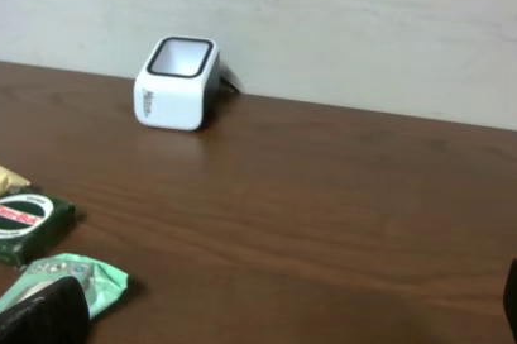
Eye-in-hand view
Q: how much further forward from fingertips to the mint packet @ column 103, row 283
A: 5.7 inches
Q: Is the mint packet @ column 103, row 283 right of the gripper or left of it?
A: left
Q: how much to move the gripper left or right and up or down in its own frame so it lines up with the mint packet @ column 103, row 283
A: 4.9 inches left and 4.9 inches down
